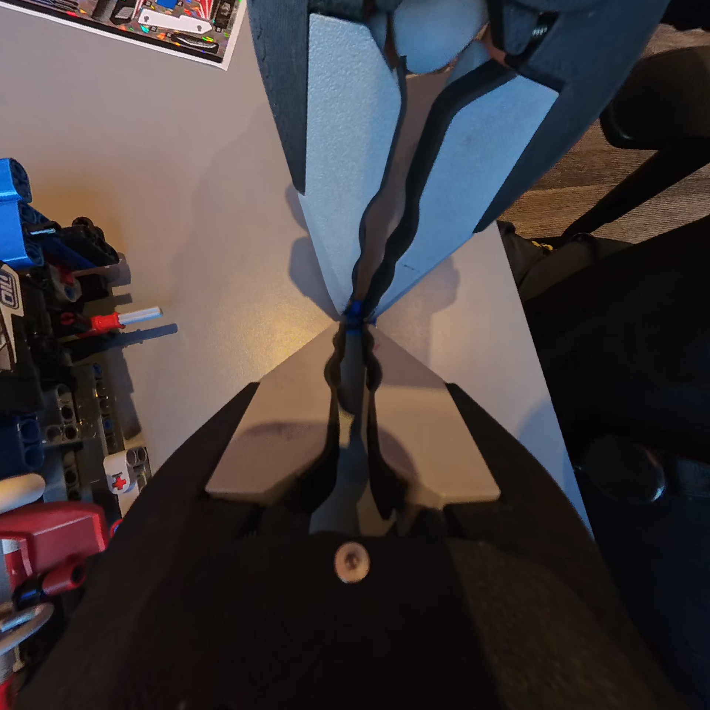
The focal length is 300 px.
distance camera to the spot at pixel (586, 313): 19cm.
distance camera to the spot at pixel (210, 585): 5cm.
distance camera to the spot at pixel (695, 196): 118cm.
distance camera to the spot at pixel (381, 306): 13cm.
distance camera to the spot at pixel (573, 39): 7cm.
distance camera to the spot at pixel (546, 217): 106cm.
